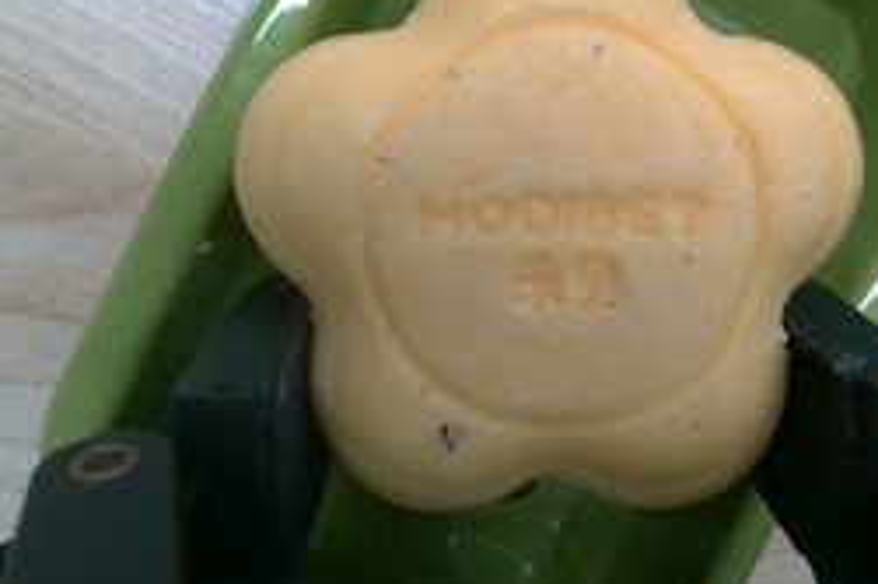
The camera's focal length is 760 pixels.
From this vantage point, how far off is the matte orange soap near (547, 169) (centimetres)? 6.8
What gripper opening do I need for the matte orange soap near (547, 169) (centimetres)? 6.1
